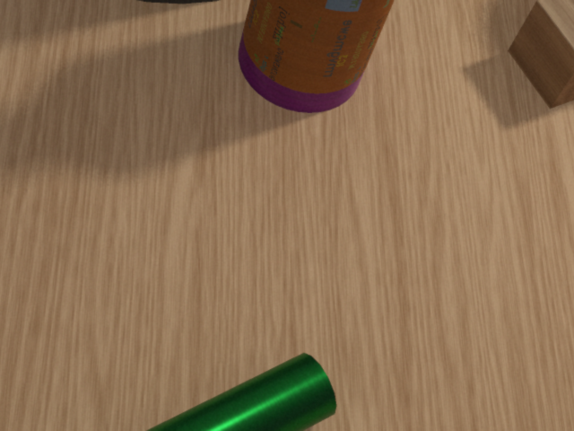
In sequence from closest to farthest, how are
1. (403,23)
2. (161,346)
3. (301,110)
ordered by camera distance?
(161,346)
(301,110)
(403,23)

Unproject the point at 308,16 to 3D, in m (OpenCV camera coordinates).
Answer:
(0.009, -0.082, 0.461)

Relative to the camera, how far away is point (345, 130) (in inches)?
20.26

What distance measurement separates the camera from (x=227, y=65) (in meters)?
0.520

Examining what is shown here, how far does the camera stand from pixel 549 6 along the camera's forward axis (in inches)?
20.82

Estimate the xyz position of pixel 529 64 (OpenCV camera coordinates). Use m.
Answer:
(0.120, -0.075, 0.549)

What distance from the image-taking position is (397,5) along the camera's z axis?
56.2 centimetres

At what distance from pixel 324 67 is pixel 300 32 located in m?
0.024

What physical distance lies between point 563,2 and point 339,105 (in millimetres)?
120

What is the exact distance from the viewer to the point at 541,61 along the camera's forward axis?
0.541m

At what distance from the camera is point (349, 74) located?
50.0cm

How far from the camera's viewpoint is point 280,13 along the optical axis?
0.469m

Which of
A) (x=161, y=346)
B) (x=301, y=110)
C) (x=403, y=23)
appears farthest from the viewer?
(x=403, y=23)

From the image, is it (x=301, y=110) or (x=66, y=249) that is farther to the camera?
(x=301, y=110)

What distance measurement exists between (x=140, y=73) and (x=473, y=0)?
0.183 m

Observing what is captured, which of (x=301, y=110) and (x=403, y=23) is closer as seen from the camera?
(x=301, y=110)

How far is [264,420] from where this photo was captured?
40.6cm

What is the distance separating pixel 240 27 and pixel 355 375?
18.3 cm

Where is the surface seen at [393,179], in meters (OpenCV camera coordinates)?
(0.048, -0.017, 0.506)

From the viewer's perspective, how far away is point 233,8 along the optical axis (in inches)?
21.23

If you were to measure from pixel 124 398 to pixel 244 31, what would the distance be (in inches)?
7.10

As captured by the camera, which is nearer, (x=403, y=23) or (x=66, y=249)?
(x=66, y=249)

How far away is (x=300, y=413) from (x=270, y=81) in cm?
16.2
